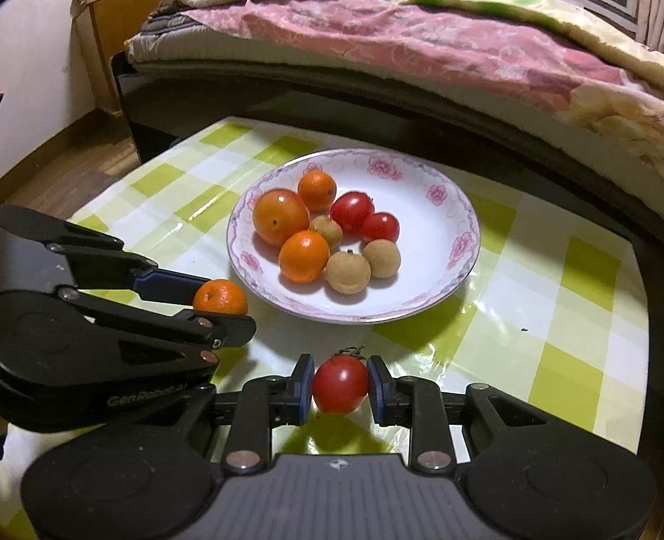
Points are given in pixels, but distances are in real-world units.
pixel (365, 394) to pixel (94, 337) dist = 4.1 inches.
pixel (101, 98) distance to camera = 40.8 inches.
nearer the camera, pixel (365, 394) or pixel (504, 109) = Pixel (365, 394).
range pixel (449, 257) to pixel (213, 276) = 7.1 inches.
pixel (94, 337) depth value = 3.0 inches.
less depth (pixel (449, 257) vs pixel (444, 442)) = Pixel (444, 442).
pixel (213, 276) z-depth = 9.7 inches.
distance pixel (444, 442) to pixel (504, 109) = 10.9 inches.
